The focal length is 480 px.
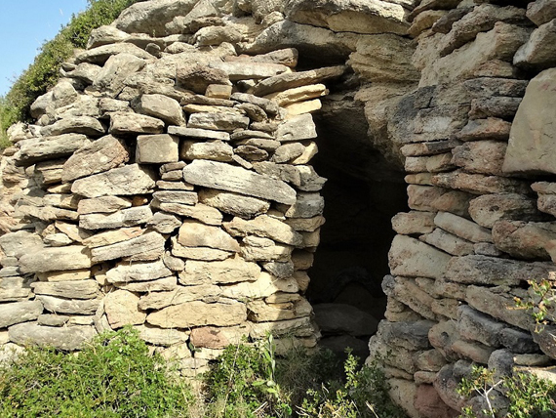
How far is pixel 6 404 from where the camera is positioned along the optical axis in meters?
4.12

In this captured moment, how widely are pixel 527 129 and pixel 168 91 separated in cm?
369

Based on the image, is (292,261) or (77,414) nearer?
(77,414)

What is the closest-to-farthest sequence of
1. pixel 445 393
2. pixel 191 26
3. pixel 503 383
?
pixel 503 383 < pixel 445 393 < pixel 191 26

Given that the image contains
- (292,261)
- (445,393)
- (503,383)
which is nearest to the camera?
(503,383)

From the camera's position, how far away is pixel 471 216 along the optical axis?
3.85 meters

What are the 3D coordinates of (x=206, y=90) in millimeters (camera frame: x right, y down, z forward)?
(-820, -1360, 5537)

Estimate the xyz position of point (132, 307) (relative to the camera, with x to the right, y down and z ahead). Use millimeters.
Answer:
(-1478, 995, 4929)

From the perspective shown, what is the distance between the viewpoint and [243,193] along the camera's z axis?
5.24 meters

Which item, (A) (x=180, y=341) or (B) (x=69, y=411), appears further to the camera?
(A) (x=180, y=341)

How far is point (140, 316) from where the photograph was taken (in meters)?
4.95

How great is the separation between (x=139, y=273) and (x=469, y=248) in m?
3.16

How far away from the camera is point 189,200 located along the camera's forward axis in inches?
201

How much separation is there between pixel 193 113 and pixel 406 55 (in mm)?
2537

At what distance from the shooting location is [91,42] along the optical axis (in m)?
7.89

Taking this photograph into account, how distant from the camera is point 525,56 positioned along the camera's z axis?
3630 mm

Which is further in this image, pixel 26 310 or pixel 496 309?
pixel 26 310

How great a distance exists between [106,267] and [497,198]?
12.6 feet

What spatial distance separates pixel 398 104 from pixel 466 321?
2.53 metres

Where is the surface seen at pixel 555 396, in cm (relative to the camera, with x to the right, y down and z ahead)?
(156, 105, 266)

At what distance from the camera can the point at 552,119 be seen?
3.26 m

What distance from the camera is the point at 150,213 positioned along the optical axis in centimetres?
510

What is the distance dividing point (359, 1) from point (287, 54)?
112 cm
